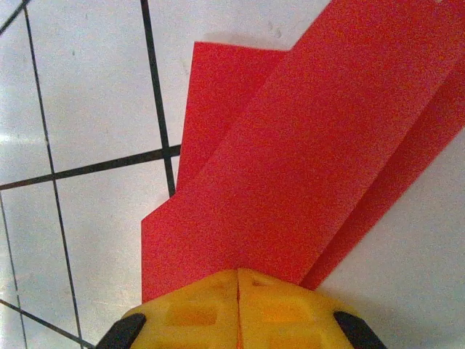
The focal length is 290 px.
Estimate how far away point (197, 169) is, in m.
0.10
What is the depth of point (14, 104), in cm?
18.8
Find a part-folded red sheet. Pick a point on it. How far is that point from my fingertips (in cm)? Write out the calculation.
Where the fingertips would meet: pixel (238, 283), depth ~ 9.3 cm
Part-folded red sheet: pixel (307, 143), depth ~ 7.4 cm
Ahead = object depth - fingertip depth = 7.4 - 9.3 = -1.9 cm
Right of the fingertips ~ 1.7 cm
Down from the fingertips ~ -4.3 cm
Straight-line distance = sqrt(ahead**2 + right**2 + down**2) = sqrt((-1.9)**2 + 1.7**2 + (-4.3)**2) = 5.0 cm
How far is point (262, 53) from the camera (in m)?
0.08
